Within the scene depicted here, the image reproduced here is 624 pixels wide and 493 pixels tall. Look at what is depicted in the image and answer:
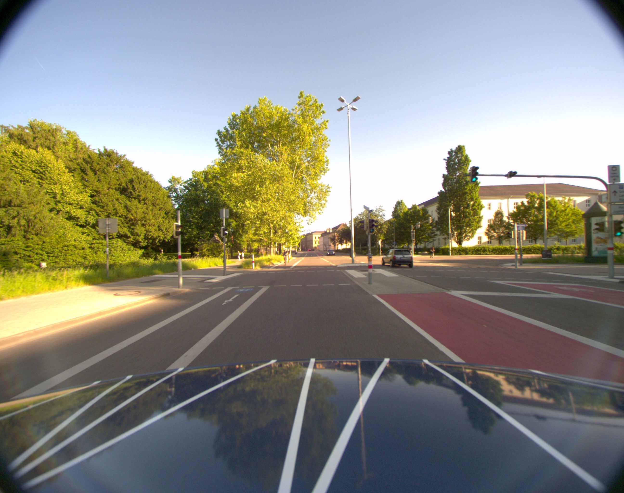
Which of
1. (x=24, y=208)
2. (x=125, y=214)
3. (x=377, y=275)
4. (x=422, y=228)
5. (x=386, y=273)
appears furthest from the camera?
(x=422, y=228)

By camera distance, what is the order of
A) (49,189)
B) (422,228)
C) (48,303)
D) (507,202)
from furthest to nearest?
(507,202) > (422,228) > (49,189) > (48,303)

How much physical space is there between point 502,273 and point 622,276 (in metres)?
4.98

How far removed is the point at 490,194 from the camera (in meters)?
52.3

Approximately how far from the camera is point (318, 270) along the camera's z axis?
1630 centimetres

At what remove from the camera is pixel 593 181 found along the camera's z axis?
11585 mm

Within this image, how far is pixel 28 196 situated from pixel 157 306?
24.1m

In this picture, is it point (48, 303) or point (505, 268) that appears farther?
point (505, 268)

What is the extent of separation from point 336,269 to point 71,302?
1348 cm

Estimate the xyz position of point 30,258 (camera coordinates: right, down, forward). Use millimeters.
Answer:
(-24229, 783, 18771)

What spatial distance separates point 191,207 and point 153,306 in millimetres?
42942

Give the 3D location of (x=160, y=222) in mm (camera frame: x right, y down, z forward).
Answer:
(-21393, -3716, 30708)

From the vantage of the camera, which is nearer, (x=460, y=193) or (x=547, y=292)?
(x=547, y=292)

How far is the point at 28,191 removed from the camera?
757 inches

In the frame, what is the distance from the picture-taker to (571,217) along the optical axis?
125 ft

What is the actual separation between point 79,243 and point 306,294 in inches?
1107

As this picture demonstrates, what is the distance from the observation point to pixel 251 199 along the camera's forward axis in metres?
28.2

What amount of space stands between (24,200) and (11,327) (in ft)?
74.8

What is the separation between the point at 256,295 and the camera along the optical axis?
832 cm

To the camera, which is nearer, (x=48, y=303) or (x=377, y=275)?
(x=48, y=303)

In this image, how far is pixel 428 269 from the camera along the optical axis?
15947mm

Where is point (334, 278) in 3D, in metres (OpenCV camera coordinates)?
(1.17, 1.58, 11.84)

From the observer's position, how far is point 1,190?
17701 mm
